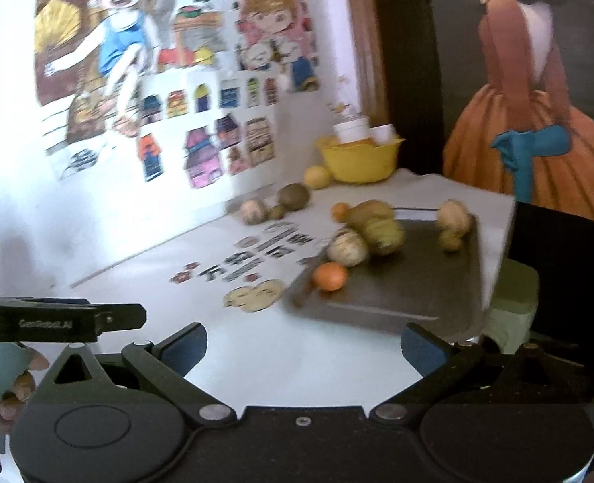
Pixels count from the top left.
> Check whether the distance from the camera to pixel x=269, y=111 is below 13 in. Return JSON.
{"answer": false}
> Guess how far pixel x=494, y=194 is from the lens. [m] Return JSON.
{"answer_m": 0.564}
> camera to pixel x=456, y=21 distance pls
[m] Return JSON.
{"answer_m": 0.622}
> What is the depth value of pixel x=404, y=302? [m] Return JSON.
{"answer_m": 0.299}
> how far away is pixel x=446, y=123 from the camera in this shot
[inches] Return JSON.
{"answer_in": 31.9}
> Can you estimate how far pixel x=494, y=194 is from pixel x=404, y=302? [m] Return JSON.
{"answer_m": 0.456}
